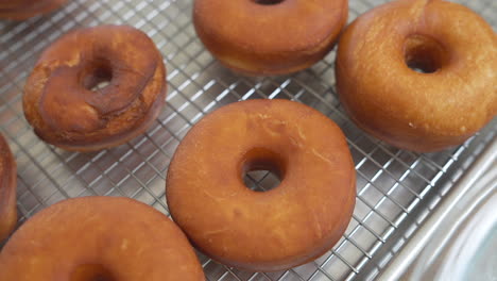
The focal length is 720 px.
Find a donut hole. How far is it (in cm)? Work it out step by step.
Location: (262, 170)
Endpoints: (243, 181), (283, 159)
Apparent span = √((283 − 243)² + (181 − 159)²) = 46 px
Real span ≈ 2.3 cm
Distance = focal length × real span / apparent span = 720 × 2.3 / 46 = 36.0 cm
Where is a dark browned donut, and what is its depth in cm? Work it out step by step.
Location: (104, 105)
Endpoints: (28, 120), (161, 58)
Apparent span = √((161 − 28)² + (120 − 58)²) = 147 px
Real span ≈ 7.5 cm
Distance = focal length × real span / apparent span = 720 × 7.5 / 147 = 36.7 cm
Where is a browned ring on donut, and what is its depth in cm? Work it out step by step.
Location: (276, 209)
Endpoints: (166, 189), (355, 181)
Apparent span = √((355 − 166)² + (189 − 181)²) = 189 px
Real span ≈ 8.7 cm
Distance = focal length × real span / apparent span = 720 × 8.7 / 189 = 33.1 cm
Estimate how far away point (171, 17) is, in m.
0.443
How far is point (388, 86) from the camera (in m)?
0.352
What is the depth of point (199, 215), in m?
0.327
